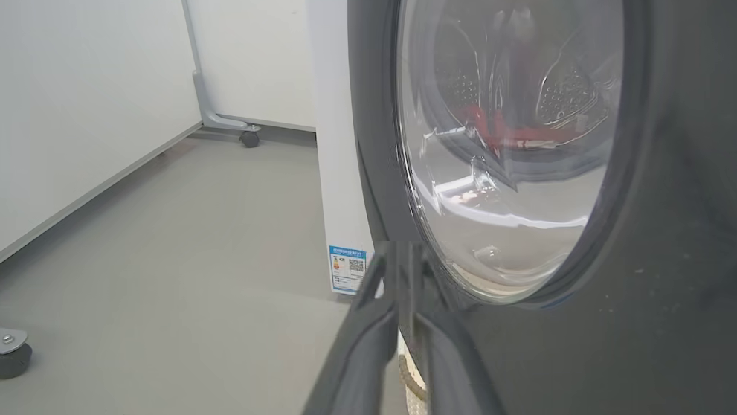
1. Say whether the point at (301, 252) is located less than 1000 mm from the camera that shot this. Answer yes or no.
Yes
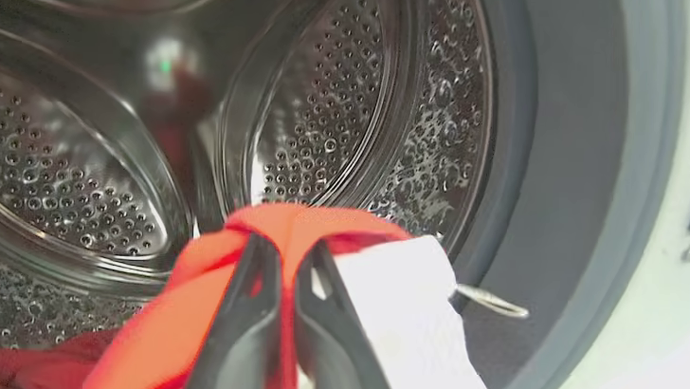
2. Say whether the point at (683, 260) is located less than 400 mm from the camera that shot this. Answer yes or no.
Yes
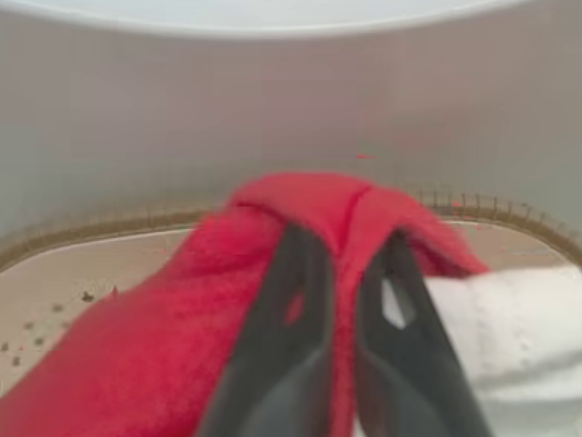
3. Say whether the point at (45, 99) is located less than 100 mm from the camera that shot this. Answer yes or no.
No
